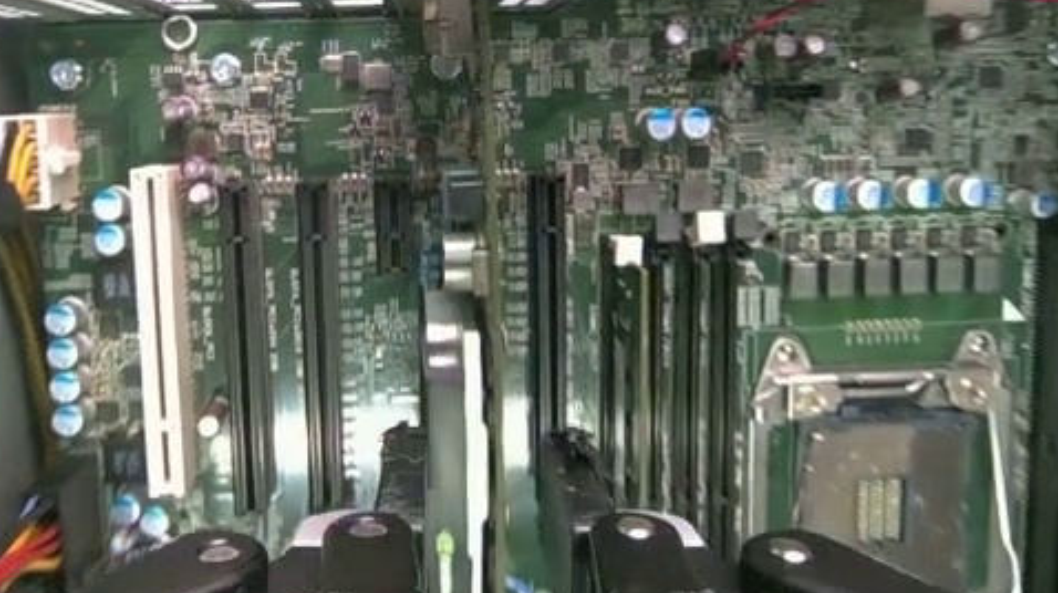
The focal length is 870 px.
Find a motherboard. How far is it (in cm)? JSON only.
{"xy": [751, 266], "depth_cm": 24.0}
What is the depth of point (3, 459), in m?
0.222
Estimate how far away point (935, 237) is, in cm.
24.1
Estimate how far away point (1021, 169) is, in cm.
24.0
